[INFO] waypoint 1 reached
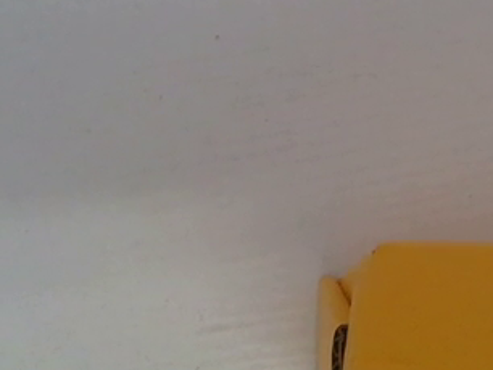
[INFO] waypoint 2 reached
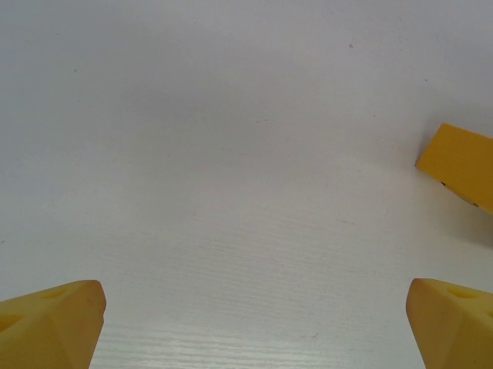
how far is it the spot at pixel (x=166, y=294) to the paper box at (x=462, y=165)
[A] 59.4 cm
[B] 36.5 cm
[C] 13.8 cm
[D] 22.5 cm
[D] 22.5 cm
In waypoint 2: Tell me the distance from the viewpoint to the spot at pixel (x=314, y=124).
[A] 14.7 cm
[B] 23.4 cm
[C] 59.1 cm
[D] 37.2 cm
[B] 23.4 cm
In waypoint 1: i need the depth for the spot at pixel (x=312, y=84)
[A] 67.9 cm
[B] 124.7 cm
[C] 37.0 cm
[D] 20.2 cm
[D] 20.2 cm
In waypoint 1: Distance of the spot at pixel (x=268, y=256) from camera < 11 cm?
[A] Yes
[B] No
[B] No
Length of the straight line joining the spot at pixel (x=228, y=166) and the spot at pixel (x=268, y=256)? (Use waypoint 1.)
3.1 cm
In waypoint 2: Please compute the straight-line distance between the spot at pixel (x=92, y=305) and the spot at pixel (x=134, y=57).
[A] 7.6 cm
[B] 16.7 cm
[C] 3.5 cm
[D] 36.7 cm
[B] 16.7 cm
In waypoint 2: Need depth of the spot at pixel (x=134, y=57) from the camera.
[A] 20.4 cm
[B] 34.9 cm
[A] 20.4 cm
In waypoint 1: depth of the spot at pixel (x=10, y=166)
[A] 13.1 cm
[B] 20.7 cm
[B] 20.7 cm
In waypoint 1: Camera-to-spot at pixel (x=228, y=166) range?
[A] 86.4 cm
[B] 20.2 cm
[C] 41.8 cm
[B] 20.2 cm
